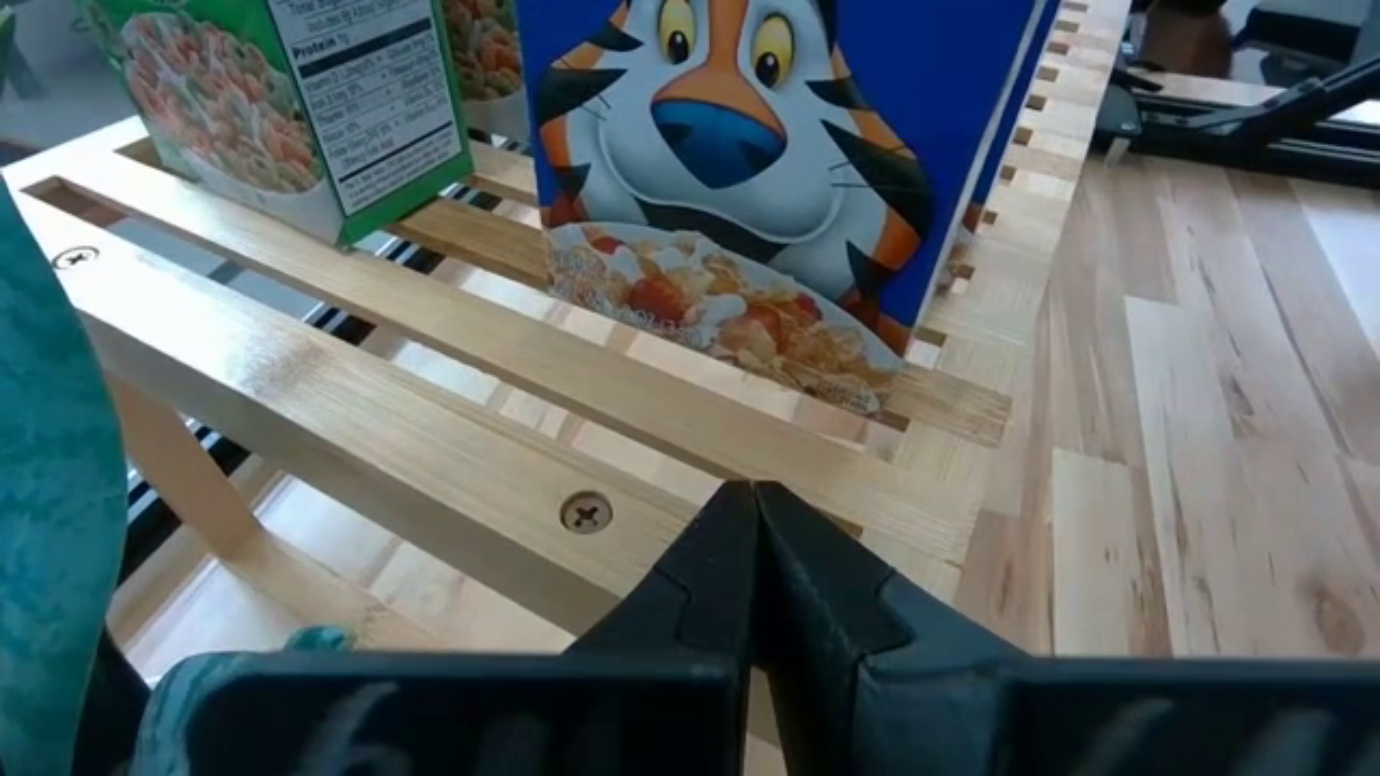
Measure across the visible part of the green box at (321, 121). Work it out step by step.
Actual size ≈ 7.6 cm
Edge pixels: (145, 121), (462, 121)
Size in pixels = 462 − 145 = 317 px
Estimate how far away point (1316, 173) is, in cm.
52.7
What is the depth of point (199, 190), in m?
0.174
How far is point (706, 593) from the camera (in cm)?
6.8
